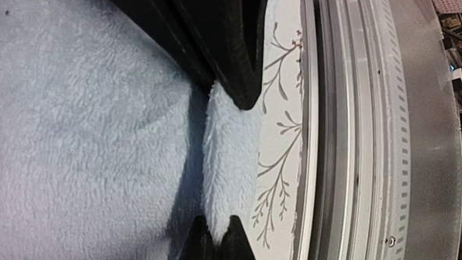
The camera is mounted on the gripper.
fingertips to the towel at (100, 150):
0.052 meters
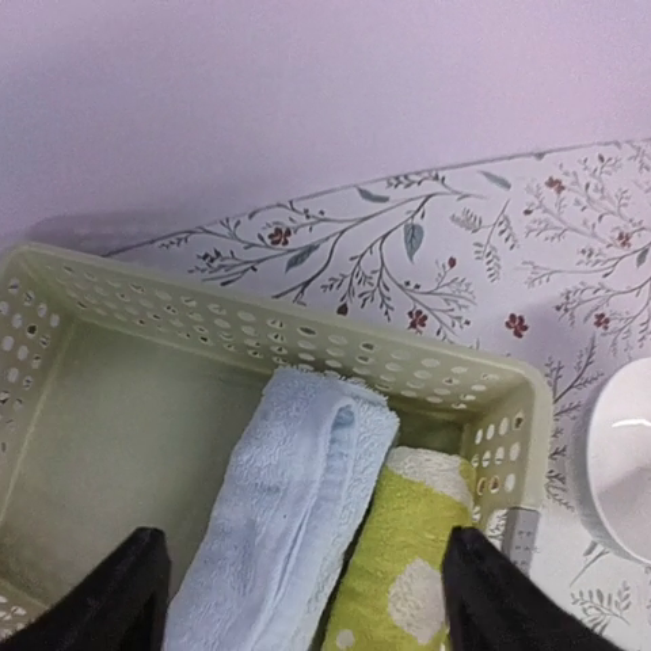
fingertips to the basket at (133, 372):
0.213 meters
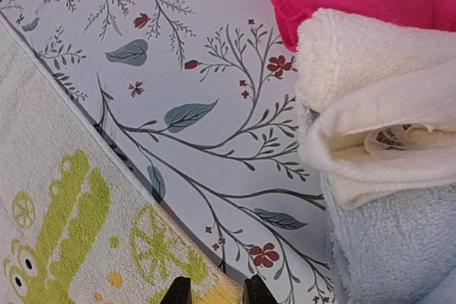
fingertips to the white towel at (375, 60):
0.103 meters
